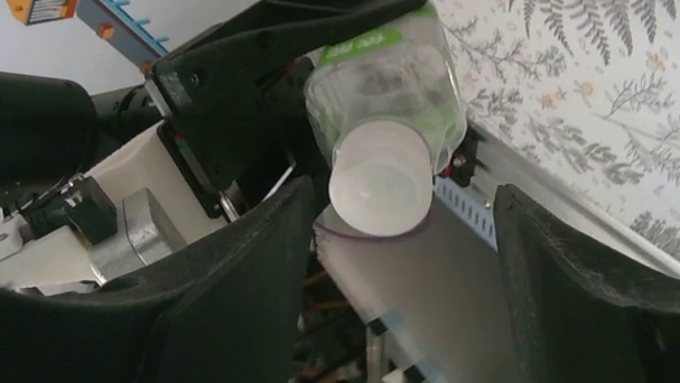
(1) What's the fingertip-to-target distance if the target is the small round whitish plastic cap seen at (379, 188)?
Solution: 1.0 cm
